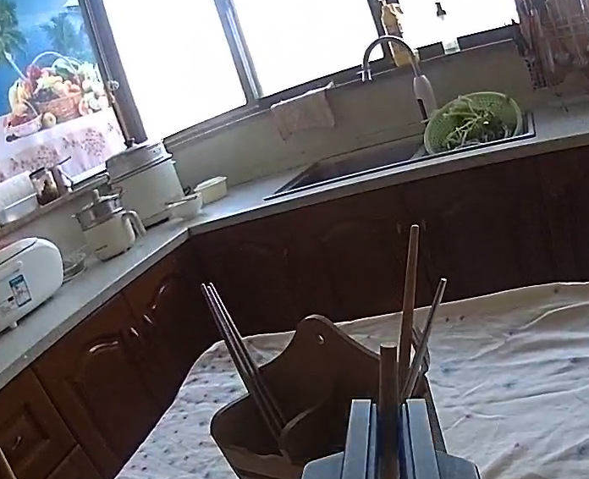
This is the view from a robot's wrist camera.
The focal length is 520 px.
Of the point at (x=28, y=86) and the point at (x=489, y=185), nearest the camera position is the point at (x=489, y=185).
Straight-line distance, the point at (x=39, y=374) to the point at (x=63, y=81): one hundred fifty-two centimetres.
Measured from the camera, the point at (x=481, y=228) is one hundred thirty centimetres away.
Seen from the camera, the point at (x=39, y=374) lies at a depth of one hundred nine centimetres.
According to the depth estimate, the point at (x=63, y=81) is two hundred thirteen centimetres from the camera.
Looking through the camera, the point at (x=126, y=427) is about one hundred twenty-eight centimetres away.
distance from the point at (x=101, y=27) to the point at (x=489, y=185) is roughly two hundred six centimetres
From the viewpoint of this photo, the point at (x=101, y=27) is two hundred thirty-four centimetres away.
